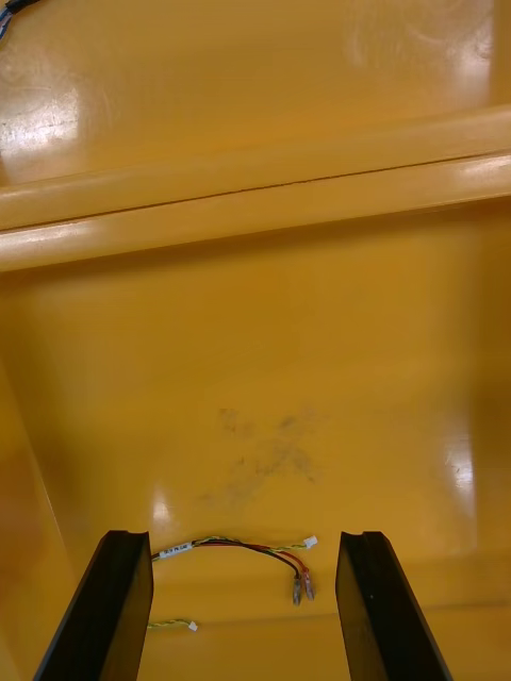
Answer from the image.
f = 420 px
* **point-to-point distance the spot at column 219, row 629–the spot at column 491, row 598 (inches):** 7.5
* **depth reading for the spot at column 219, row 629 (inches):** 11.7
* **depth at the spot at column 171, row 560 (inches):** 11.2
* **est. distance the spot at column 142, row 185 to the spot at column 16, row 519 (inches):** 8.5
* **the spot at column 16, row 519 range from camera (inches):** 9.9
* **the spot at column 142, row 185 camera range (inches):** 6.1
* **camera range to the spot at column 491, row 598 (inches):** 11.3
